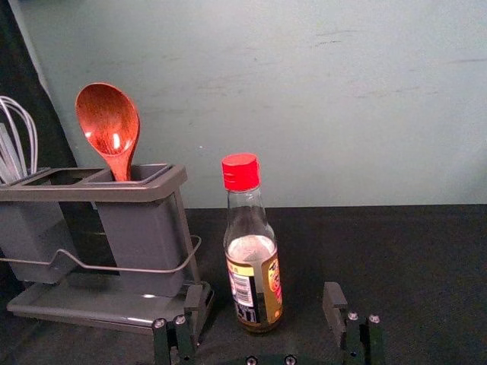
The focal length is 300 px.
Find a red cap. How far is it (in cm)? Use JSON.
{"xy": [239, 166], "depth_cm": 23.5}
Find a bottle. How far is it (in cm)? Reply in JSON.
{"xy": [249, 242], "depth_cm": 25.1}
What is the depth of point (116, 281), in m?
0.365
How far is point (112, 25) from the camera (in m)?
0.755
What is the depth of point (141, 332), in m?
0.299
